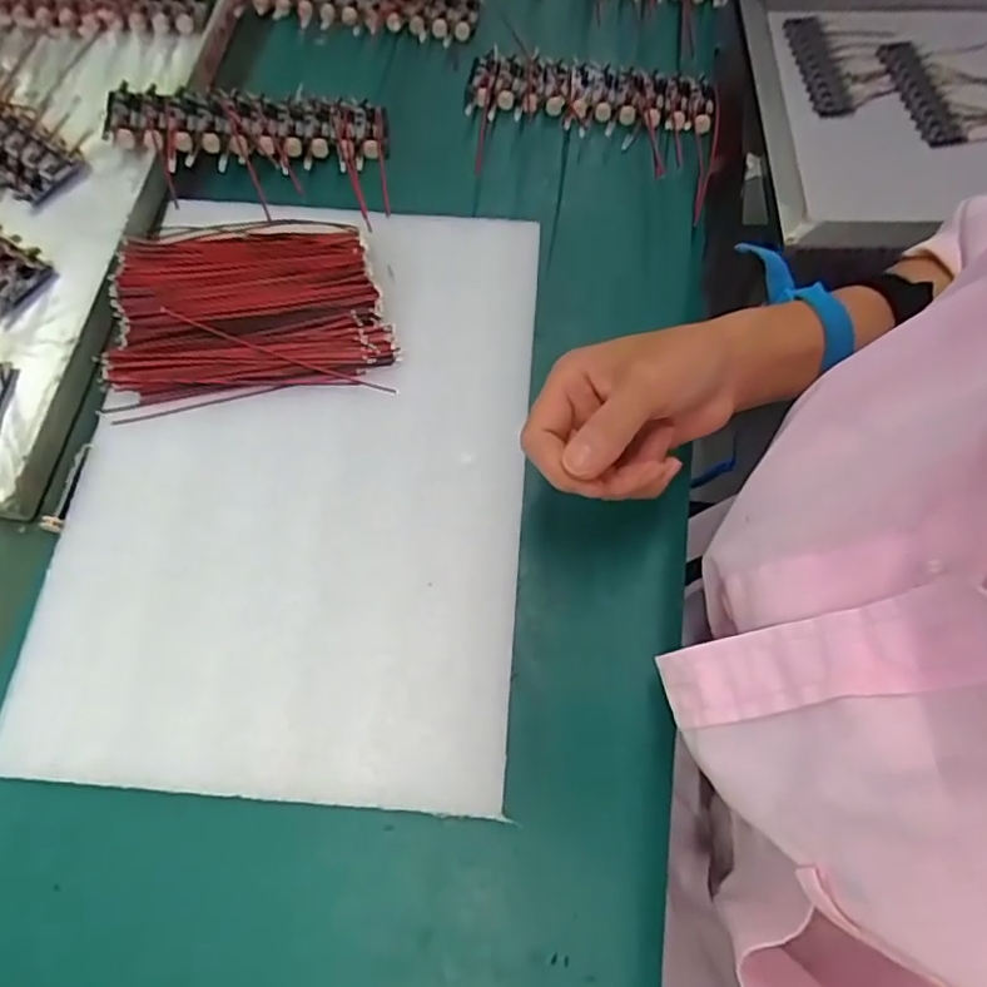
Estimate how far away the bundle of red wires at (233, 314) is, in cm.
37.9
